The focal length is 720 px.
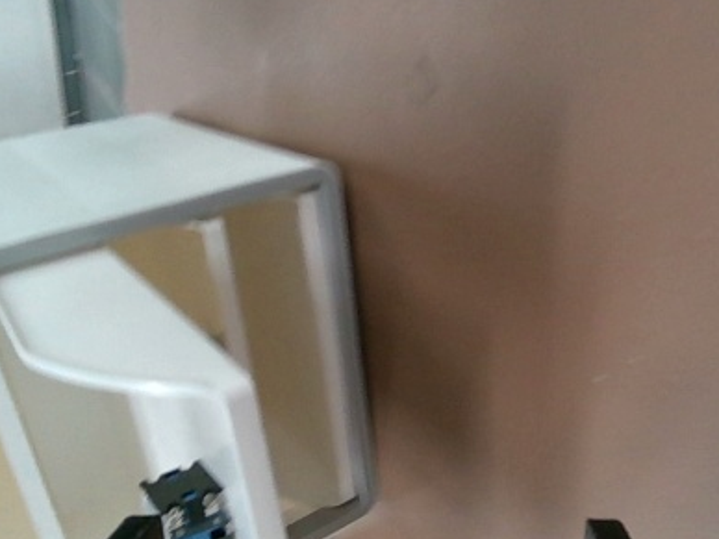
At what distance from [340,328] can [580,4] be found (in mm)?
278

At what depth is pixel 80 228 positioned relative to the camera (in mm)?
387

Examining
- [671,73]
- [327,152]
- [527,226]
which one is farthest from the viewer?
[327,152]

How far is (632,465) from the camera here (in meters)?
0.31

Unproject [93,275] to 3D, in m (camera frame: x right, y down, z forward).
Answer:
(-0.131, 0.003, 0.367)

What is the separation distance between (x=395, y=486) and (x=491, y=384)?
169 millimetres

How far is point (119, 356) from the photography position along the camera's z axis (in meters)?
0.29

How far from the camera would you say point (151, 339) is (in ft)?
0.99

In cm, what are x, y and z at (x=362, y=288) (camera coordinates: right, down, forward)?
(0.3, 1.3, 48.8)

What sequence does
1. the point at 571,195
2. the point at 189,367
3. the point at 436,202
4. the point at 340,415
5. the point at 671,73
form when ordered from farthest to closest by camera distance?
the point at 340,415
the point at 436,202
the point at 571,195
the point at 189,367
the point at 671,73

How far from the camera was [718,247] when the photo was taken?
249mm

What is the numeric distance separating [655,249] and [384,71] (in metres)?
0.19

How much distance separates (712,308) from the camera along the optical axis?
0.26 m

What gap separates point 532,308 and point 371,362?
0.18 metres

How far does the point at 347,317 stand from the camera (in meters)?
0.49

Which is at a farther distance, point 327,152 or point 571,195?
point 327,152

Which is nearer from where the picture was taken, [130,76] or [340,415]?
[340,415]

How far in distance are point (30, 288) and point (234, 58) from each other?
0.28m

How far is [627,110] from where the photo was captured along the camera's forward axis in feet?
0.88

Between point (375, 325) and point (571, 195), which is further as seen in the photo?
point (375, 325)

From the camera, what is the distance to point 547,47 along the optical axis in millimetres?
296

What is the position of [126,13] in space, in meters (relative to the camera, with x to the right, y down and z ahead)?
(-0.241, -0.267, 0.777)

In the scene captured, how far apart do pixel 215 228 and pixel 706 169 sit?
273mm
